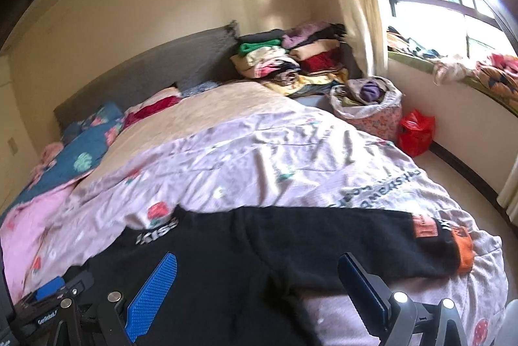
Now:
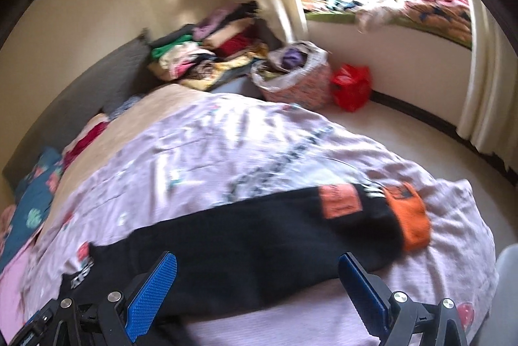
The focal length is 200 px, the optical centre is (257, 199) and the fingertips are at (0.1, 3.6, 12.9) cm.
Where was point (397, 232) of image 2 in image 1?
[456, 256]
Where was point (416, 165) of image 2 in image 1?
[470, 216]
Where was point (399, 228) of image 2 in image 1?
[458, 254]
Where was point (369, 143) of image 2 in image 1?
[442, 191]
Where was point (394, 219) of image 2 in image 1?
[456, 248]
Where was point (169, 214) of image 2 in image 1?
[283, 202]
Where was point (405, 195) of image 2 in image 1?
[463, 234]
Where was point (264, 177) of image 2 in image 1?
[371, 194]
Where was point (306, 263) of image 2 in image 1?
[403, 263]
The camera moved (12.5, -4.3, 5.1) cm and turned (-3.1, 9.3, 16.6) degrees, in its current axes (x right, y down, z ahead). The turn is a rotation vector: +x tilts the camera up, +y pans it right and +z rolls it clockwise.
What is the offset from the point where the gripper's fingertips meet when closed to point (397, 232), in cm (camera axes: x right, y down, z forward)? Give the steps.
In image 1: (456, 256)
Lens distortion: too large to triangulate
Estimated depth ≈ 16.2 cm
Right of the camera ≈ 14.0 cm
Down from the camera ≈ 3.3 cm
Offset = (right, down, depth) - fingertips = (14.0, 3.3, 16.2) - (0.1, 3.6, 12.9) = (13.9, -0.3, 3.3) cm
Would the fingertips close on that exact spot? no
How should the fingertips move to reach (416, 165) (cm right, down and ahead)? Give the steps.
In image 1: (470, 216)
Lens distortion: too large to triangulate
Estimated depth ≈ 21.6 cm
Right of the camera ≈ 22.9 cm
Down from the camera ≈ -4.8 cm
Offset = (right, down, depth) - fingertips = (22.9, -4.8, 21.6) - (0.1, 3.6, 12.9) = (22.8, -8.4, 8.7) cm
Would the fingertips close on that exact spot? no
